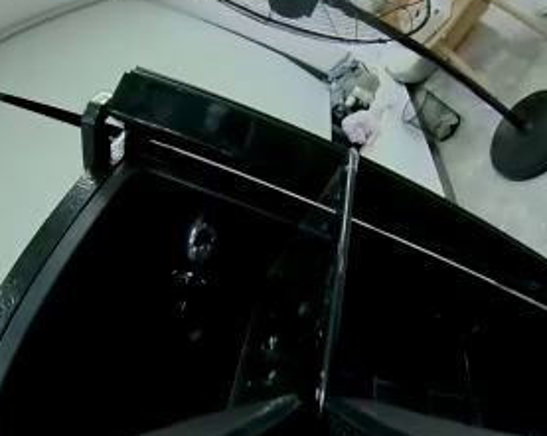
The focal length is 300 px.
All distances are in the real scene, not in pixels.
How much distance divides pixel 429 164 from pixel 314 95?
992mm

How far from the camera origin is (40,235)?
176mm

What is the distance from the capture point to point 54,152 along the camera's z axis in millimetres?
917

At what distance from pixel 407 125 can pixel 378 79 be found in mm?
714

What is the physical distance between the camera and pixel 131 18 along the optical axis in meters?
1.87

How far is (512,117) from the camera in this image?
0.94 meters

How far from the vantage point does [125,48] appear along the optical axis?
1547 mm

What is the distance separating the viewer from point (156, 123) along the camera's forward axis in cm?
21.9

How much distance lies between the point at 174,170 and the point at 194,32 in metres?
2.28

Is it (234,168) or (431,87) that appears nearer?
(234,168)

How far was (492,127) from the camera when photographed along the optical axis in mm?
1236

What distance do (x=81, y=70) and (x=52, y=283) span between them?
157.3 centimetres

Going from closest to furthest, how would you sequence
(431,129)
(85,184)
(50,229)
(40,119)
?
(50,229) → (85,184) → (40,119) → (431,129)

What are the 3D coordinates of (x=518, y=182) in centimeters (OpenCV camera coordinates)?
(96.9, -16.8, 97.5)

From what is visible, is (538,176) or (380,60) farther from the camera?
(380,60)

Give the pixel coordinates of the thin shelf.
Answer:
(336, 271)

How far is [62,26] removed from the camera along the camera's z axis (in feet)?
5.05

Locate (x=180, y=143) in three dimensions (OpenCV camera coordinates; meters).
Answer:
(-0.072, -0.059, 0.228)
